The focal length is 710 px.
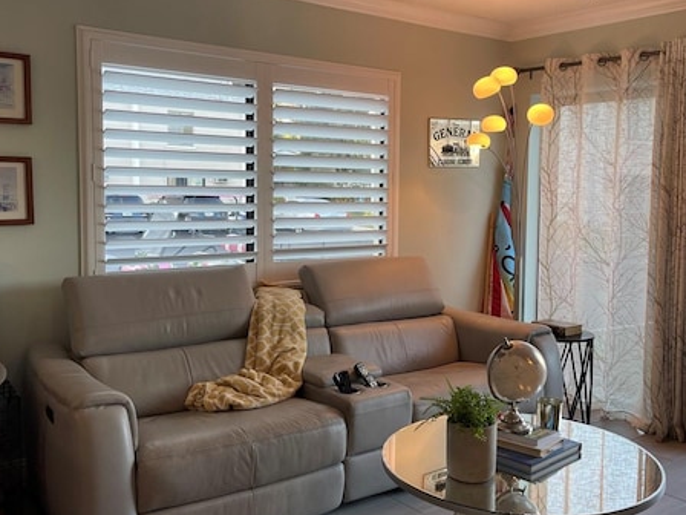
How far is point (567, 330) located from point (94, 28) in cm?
299

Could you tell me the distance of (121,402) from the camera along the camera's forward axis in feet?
8.76

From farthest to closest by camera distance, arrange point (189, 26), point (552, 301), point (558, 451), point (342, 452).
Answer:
point (552, 301) → point (189, 26) → point (342, 452) → point (558, 451)

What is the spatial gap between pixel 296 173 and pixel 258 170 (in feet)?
0.85

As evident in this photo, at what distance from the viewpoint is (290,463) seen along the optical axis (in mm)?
2979

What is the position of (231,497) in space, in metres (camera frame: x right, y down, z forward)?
(-0.43, 0.94, 2.86)

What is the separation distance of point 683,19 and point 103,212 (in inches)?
135

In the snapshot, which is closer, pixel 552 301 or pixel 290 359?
pixel 290 359

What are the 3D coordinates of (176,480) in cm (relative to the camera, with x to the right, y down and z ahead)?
(-61, 83, 271)

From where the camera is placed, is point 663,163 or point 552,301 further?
point 552,301

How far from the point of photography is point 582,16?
4518 mm

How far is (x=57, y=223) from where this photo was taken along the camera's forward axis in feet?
11.5

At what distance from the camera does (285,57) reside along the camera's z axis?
408 cm

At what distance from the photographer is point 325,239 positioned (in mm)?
4349

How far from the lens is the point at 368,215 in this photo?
14.8 feet

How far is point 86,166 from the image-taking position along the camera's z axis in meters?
3.55

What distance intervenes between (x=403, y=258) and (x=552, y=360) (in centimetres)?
112

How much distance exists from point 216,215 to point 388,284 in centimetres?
108

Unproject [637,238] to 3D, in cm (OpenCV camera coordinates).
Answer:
(180, -12, 422)

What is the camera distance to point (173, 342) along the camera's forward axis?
348cm

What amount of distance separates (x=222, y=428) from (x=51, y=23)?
2.06 m

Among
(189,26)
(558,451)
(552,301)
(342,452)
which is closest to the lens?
(558,451)
